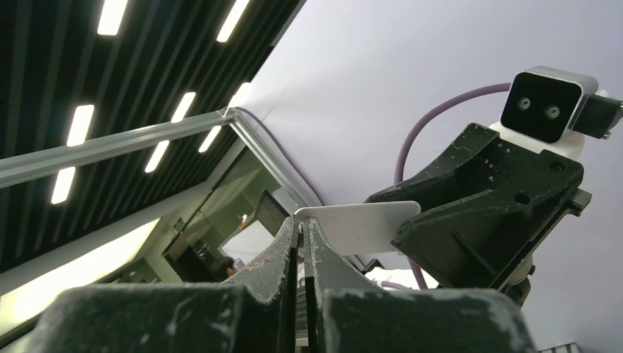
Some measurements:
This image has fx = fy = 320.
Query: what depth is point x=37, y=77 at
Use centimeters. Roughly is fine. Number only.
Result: 187
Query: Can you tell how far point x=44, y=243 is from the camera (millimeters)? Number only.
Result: 3389
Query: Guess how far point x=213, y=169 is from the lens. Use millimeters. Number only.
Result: 4498
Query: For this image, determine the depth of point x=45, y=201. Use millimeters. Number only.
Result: 2931
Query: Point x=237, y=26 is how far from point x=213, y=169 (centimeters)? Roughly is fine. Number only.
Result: 225
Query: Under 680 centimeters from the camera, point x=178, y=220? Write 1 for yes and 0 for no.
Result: 1
